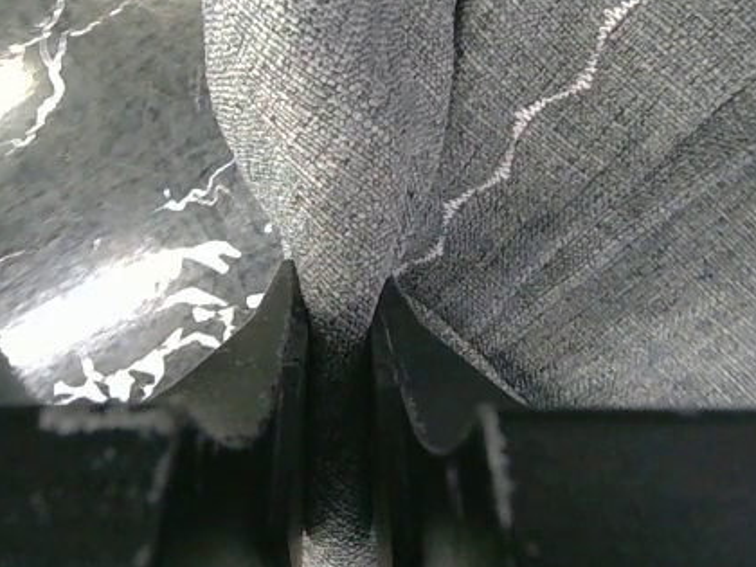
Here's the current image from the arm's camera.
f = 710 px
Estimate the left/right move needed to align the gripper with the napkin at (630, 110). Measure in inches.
2.1 inches right
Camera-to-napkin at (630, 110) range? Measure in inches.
roughly 5.0 inches
